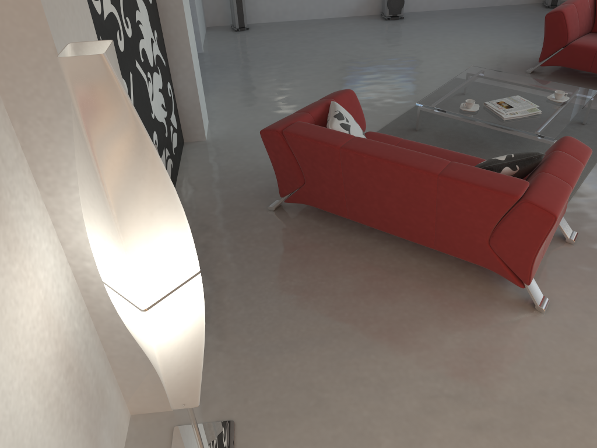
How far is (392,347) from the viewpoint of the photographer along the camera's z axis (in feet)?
8.89

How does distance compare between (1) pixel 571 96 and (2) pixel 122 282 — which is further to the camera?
(1) pixel 571 96

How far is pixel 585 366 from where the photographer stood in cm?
256

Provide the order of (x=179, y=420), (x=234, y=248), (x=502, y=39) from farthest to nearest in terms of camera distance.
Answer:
(x=502, y=39)
(x=234, y=248)
(x=179, y=420)

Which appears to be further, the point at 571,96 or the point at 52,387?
the point at 571,96

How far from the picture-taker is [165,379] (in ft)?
5.92

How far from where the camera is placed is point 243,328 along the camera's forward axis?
9.40ft

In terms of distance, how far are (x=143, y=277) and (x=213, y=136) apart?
3.43 metres

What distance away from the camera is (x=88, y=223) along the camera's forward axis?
4.90 feet

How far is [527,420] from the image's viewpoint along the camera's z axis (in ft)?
7.68

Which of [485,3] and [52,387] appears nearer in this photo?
[52,387]

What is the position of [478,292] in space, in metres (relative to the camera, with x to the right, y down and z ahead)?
(1.04, 0.40, 3.00)

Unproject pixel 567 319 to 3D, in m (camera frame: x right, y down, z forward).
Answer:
(1.46, 0.52, 2.80)

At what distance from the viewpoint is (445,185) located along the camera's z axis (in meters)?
2.68

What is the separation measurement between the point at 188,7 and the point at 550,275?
341cm

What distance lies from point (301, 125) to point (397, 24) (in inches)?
193

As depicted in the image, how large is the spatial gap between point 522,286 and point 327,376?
1.21 m

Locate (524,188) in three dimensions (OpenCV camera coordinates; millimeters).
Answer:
(1107, -173, 2533)

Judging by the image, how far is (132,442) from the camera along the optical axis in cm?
234

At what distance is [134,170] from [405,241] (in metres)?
2.36

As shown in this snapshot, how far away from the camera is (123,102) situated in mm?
1269

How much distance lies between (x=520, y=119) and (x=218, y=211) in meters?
2.49

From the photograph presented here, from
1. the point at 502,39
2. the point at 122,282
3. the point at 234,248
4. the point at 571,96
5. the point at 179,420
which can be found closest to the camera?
the point at 122,282
